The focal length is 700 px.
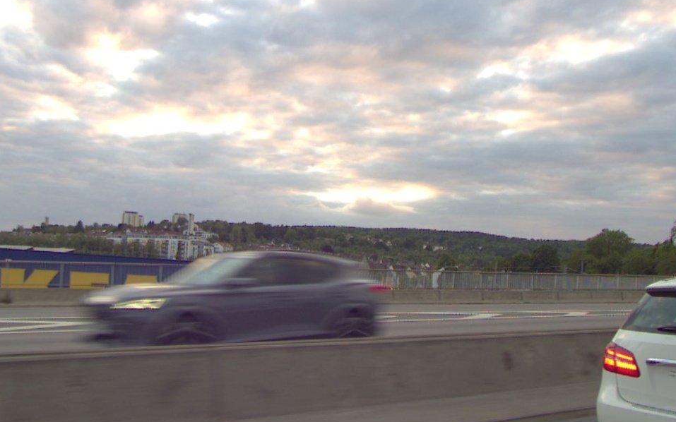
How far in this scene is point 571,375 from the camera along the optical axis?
198 inches

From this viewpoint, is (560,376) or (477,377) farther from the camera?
(477,377)

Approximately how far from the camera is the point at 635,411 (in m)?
4.44

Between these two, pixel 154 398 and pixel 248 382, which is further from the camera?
pixel 248 382

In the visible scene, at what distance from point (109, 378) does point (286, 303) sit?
4.10m

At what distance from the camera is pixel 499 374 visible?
8.07 meters

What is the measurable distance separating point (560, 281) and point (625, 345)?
38.8 meters

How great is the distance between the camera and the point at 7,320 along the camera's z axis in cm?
1630

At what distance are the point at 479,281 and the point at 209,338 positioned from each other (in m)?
29.8

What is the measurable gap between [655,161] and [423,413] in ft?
11.1

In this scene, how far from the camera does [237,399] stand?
6005mm

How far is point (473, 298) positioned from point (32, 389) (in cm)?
2777

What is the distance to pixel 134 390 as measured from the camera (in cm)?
538

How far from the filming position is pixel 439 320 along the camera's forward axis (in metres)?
11.1

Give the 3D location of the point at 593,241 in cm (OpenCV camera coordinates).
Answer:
(165, 21, 478)

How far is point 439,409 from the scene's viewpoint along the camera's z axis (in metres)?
7.08

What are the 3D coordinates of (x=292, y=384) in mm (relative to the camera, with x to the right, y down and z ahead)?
(-426, 1542, 6294)

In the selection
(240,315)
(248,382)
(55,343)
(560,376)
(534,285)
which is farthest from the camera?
(534,285)

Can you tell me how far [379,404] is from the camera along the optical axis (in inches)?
272

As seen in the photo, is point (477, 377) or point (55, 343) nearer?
point (477, 377)

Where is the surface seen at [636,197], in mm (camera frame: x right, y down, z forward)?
(1860, -68, 4674)

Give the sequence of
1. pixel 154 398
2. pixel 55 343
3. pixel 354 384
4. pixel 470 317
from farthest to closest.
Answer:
pixel 470 317, pixel 55 343, pixel 354 384, pixel 154 398

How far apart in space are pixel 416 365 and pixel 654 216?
330cm
